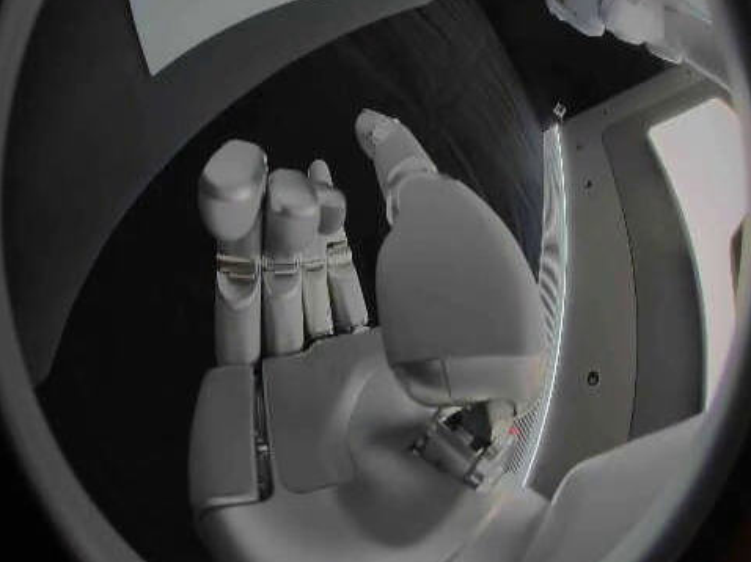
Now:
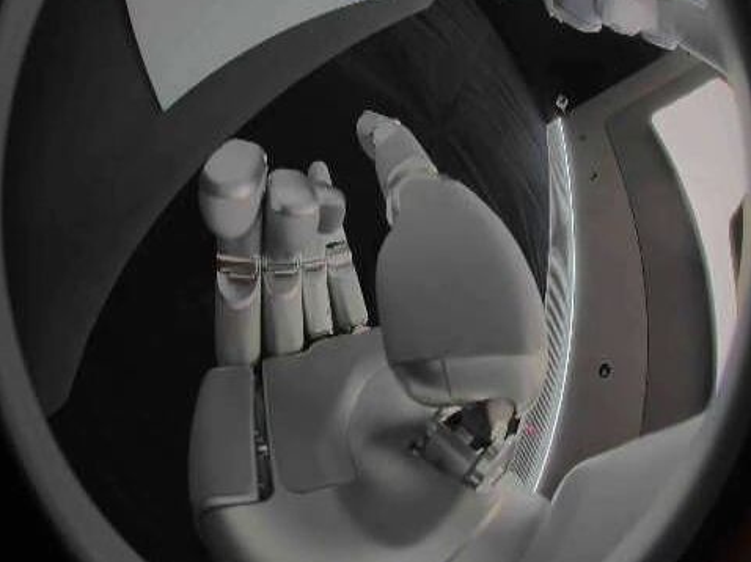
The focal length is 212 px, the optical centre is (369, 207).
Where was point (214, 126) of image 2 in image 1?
[204, 99]
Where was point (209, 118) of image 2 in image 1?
[199, 90]
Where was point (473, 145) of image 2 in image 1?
[469, 145]
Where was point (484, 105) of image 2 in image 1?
[482, 107]
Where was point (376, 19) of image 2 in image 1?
[375, 7]
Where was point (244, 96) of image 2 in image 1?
[236, 71]
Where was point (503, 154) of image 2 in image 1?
[499, 157]
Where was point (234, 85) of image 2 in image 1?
[226, 58]
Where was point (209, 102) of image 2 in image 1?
[200, 73]
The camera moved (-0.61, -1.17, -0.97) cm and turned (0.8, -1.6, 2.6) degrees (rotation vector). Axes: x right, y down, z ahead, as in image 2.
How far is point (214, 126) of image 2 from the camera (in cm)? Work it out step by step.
Same point in image 1: (204, 99)
Lens distortion: too large to triangulate
Depth by eye ~ 21.6 cm
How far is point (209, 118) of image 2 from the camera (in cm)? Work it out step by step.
Same point in image 1: (199, 90)
Lens distortion: too large to triangulate
Depth by eye ~ 19.8 cm
